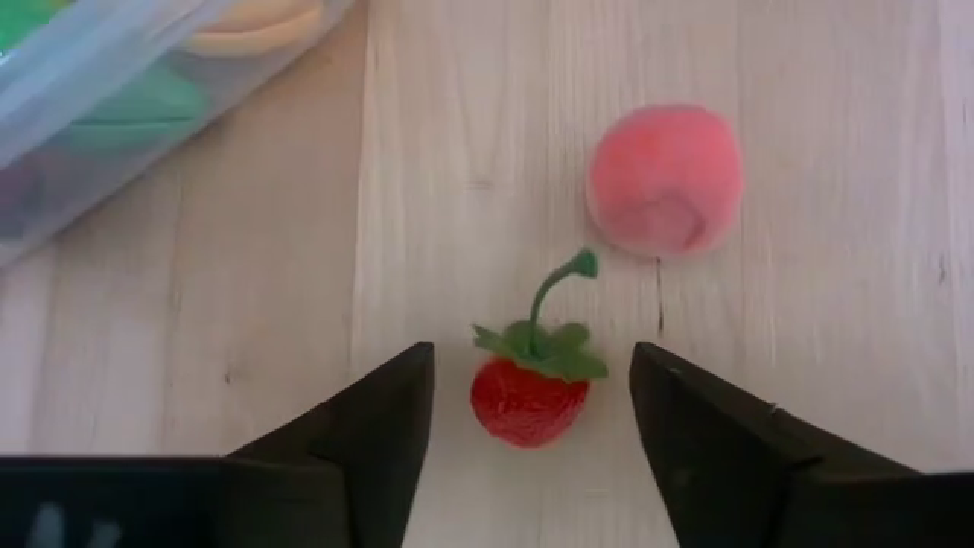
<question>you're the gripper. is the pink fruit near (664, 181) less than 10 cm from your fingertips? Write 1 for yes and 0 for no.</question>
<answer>1</answer>
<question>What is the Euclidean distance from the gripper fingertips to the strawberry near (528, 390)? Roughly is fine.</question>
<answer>About 1 cm from the strawberry near (528, 390).</answer>
